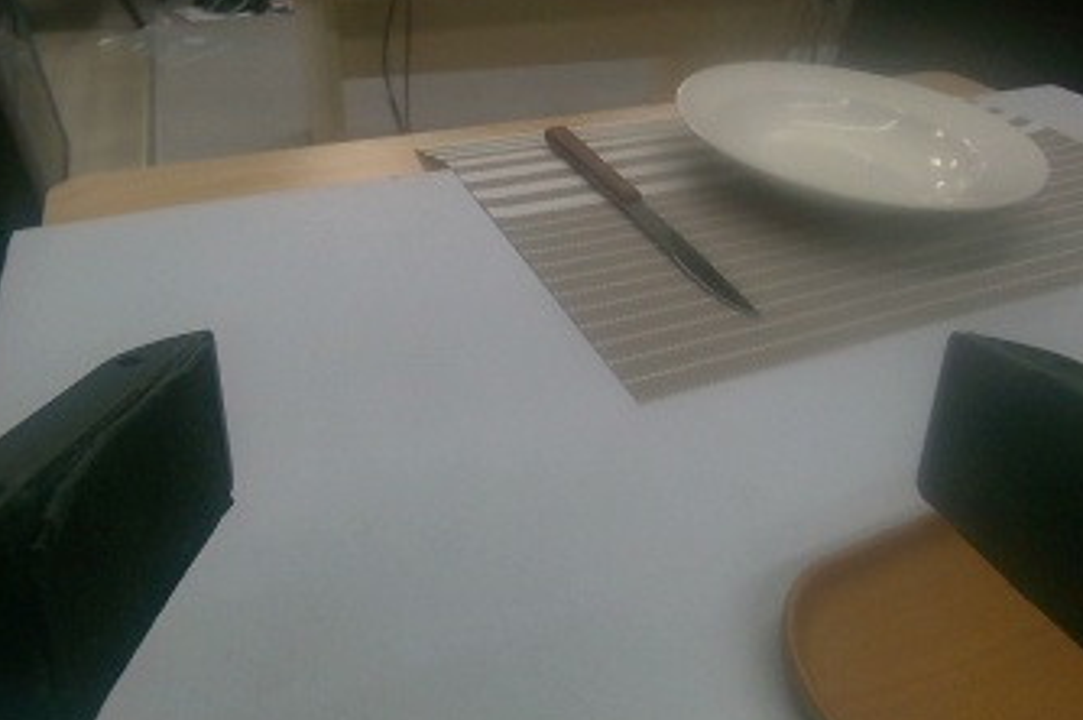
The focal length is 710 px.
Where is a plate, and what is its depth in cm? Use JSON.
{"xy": [854, 137], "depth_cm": 47.8}
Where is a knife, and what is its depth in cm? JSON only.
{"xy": [617, 189], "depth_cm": 40.7}
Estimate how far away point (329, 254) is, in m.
0.354
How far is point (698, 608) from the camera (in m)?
0.215
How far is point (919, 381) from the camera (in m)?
0.305
